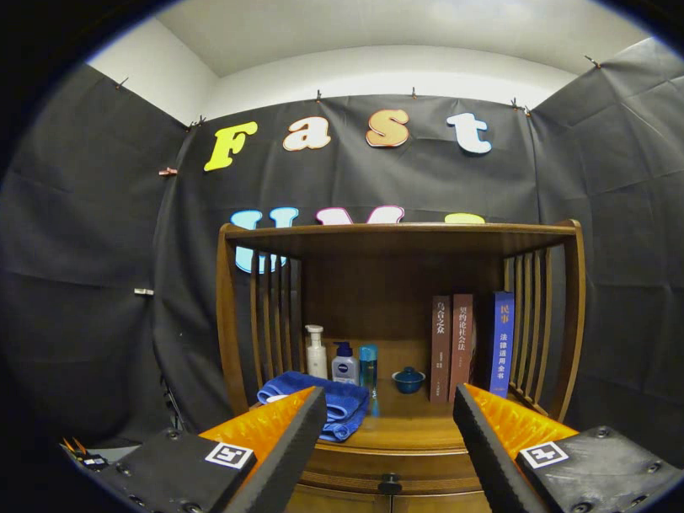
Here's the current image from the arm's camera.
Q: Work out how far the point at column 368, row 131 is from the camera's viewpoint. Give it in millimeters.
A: 1085 millimeters
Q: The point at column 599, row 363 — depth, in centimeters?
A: 59.2 centimeters
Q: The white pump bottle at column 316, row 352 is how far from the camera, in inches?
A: 24.8 inches
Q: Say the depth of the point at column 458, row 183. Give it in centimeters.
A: 99.8 centimeters
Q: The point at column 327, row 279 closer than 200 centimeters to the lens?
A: yes
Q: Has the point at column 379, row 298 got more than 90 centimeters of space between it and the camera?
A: no
